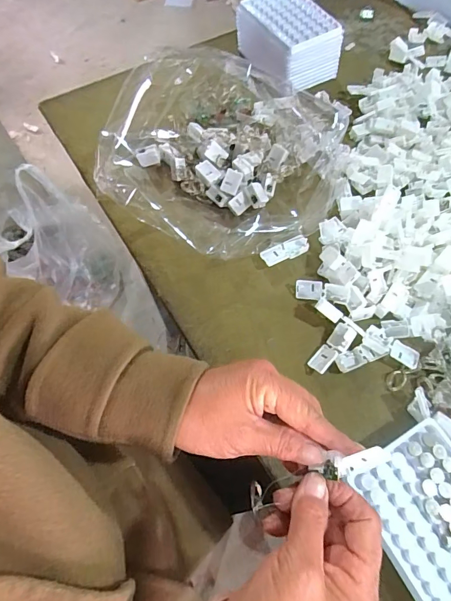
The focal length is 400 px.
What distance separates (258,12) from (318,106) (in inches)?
5.87

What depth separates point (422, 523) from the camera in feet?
0.989

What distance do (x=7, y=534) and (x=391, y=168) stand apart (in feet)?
1.549

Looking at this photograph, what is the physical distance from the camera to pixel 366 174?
1.502ft

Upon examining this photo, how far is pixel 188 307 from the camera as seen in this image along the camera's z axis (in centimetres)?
40.8

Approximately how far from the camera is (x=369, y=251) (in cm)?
38.7

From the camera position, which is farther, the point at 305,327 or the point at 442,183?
the point at 442,183

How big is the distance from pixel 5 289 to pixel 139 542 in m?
0.235

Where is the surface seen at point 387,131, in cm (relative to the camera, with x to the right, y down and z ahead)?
(20.7, -21.5, 48.7)

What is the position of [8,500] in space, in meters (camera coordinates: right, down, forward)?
(-0.104, 0.097, 0.200)

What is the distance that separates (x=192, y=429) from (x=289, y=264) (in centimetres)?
22.6

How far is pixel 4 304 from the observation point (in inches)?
11.41

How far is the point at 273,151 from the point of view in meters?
0.452

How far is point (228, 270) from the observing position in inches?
16.52

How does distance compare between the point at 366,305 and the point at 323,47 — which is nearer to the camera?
the point at 366,305

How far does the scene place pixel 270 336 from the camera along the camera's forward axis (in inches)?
15.55

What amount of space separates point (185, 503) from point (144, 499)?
83mm

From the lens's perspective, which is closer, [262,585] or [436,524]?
[262,585]

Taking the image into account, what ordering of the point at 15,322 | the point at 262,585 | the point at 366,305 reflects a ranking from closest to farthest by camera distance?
the point at 262,585 → the point at 15,322 → the point at 366,305

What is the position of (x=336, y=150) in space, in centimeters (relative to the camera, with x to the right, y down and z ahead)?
(13.5, -18.2, 46.9)

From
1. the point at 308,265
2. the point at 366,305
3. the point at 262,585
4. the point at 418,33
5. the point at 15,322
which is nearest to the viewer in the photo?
the point at 262,585

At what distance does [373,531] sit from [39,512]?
0.191m

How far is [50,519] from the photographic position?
0.684 ft
